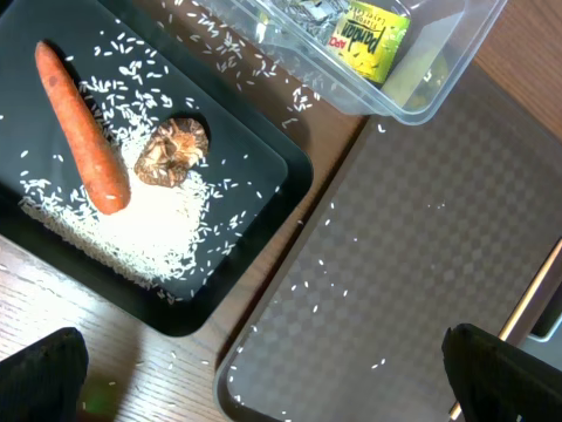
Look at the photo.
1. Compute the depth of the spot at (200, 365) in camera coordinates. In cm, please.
Roughly 35.8 centimeters.
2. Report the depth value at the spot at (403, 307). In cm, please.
Roughly 40.2 centimeters.
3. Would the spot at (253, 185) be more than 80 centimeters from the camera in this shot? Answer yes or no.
No.
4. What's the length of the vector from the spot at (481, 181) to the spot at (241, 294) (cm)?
Roughly 27.3 centimeters.
